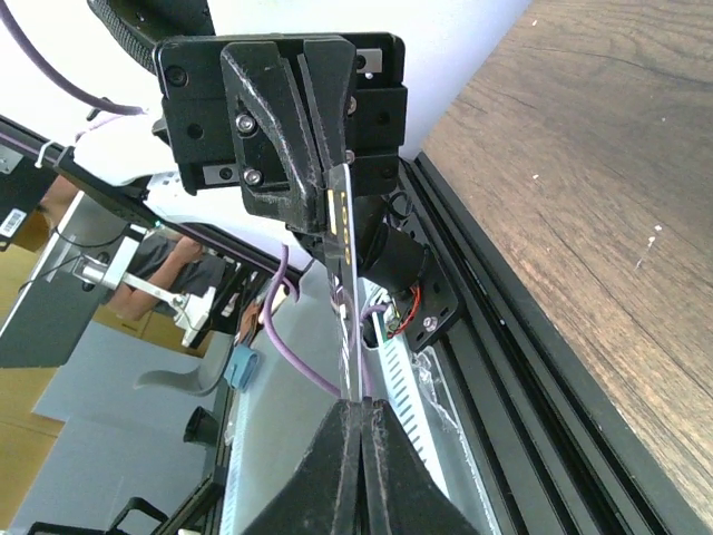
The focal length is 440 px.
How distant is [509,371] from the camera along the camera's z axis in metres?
0.322

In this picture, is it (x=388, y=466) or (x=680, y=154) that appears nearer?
(x=388, y=466)

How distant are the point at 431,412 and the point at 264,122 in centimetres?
30.2

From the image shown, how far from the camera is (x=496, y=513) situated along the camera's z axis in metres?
0.277

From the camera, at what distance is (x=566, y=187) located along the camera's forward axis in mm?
360

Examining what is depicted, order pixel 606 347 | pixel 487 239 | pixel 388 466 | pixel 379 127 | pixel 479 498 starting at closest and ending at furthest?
pixel 388 466 → pixel 379 127 → pixel 606 347 → pixel 479 498 → pixel 487 239

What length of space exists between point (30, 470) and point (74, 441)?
23.4cm

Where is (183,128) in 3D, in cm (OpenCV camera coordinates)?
(-7.1, -5.8, 18.0)

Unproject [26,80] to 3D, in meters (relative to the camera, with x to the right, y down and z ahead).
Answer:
(-0.461, -0.262, 0.604)

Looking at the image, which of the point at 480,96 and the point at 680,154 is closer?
the point at 680,154

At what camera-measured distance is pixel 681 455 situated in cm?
21.3

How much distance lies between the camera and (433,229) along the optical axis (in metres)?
0.501

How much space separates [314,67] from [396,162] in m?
0.065

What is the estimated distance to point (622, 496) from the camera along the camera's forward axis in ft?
0.740

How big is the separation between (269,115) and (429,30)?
0.592 m

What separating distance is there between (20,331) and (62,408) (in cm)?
229.9

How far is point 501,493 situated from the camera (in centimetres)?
28.0

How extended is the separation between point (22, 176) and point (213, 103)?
2.590 ft

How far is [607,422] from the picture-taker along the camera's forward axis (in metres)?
0.249

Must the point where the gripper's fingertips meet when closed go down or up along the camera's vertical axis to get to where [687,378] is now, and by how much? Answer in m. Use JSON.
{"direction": "down", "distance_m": 0.024}

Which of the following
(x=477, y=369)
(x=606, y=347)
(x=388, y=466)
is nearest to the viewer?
(x=388, y=466)

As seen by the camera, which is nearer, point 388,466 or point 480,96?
point 388,466

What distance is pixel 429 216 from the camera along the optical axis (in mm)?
527

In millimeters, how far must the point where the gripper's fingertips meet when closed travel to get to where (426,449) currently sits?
292

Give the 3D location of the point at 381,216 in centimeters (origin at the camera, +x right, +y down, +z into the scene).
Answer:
(2.7, -5.0, 43.1)

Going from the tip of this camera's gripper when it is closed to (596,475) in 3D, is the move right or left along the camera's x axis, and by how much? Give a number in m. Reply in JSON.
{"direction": "right", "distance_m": 0.134}

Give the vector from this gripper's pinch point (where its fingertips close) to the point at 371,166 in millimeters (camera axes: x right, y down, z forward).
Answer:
(6, -80, 103)
